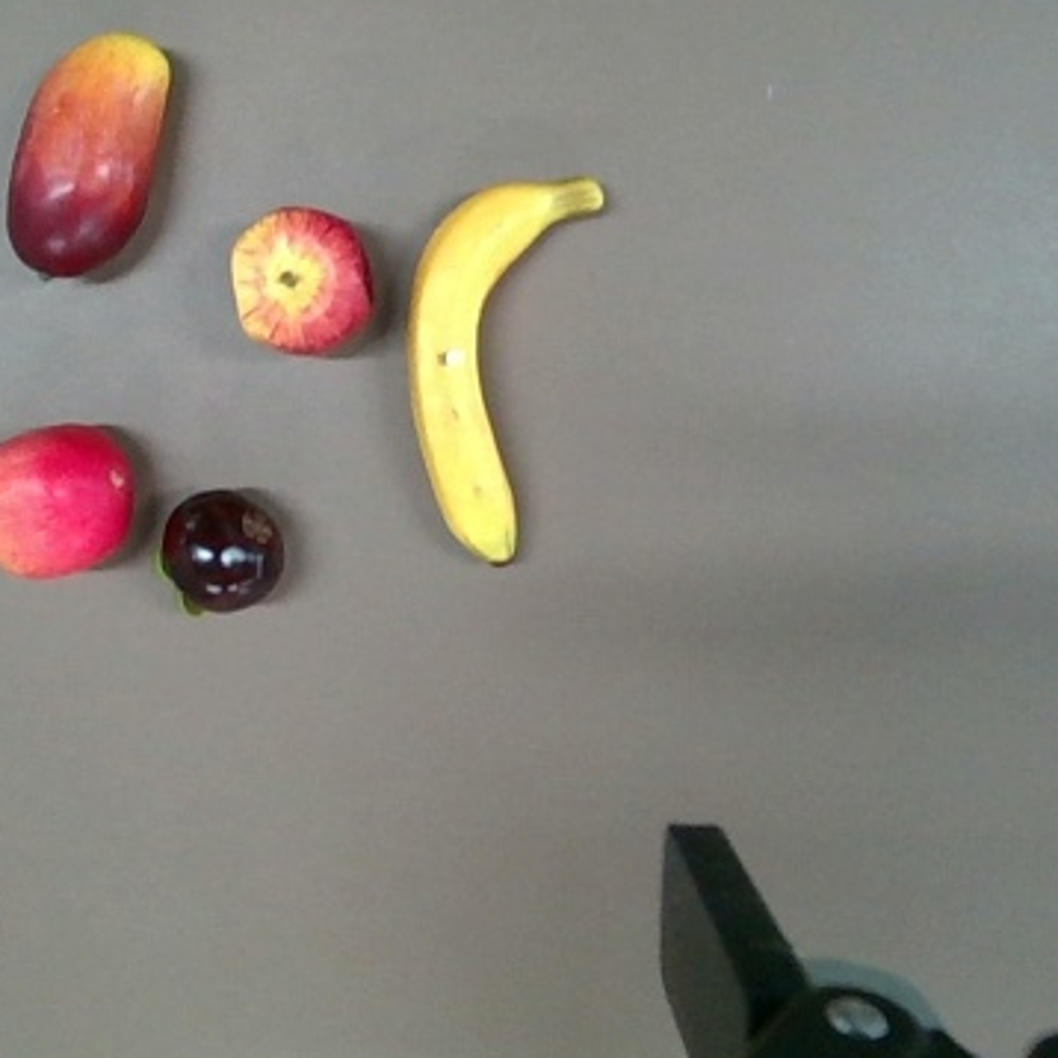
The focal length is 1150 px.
A tight bounding box around the dark purple round fruit at (220, 554) must grow to also include the banana. Which side edge has to be pushed outward, the right or left one? -> right
If pixels are streamed from the bottom row upward, does the dark purple round fruit at (220, 554) arrive before the banana? -> yes
Numbering the items starting from the image's right edge, which gets number 1, the dark purple round fruit at (220, 554) or the banana? -> the banana
